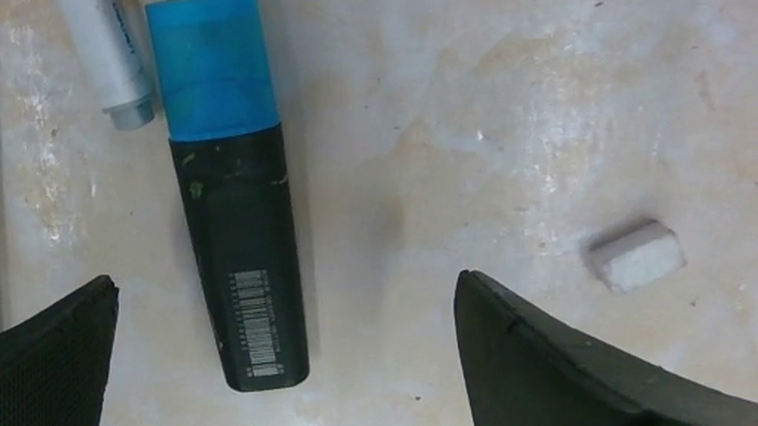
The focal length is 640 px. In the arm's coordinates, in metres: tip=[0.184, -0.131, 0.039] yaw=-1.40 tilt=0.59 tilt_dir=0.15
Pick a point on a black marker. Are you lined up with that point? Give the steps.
Black marker: pixel (202, 27)
Spot straight below the gripper: (289, 264)
Offset right in the picture ~ -0.019 m
Offset up in the picture ~ 0.058 m
Picture right, in the arm's axes = (cos(yaw), sin(yaw)) = (cos(-1.40), sin(-1.40)) = (0.170, -0.985)
Picture up, in the arm's axes = (-sin(yaw), cos(yaw)) = (0.985, 0.170)
Move = offset right * picture right + offset up * picture up = -0.019 * (0.170, -0.985) + 0.058 * (0.985, 0.170) = (0.054, 0.029) m
New position = tip + move = (0.184, -0.131) + (0.054, 0.029) = (0.238, -0.102) m
Distance to move = sqrt(0.054**2 + 0.029**2) = 0.061 m
Lined up (within 0.02 m)? 0.061 >= 0.02, so no
